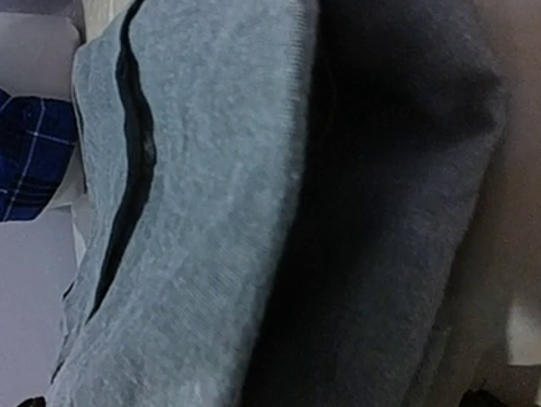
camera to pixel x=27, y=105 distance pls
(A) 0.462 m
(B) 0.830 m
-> A
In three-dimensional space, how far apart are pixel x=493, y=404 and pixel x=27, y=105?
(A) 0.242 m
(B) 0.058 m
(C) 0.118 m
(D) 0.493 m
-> D
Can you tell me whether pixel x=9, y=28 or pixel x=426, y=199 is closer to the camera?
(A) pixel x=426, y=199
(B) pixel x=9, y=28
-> A
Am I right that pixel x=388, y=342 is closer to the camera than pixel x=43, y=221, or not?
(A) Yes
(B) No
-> A
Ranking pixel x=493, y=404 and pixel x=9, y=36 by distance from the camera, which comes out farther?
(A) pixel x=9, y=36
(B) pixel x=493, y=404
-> A
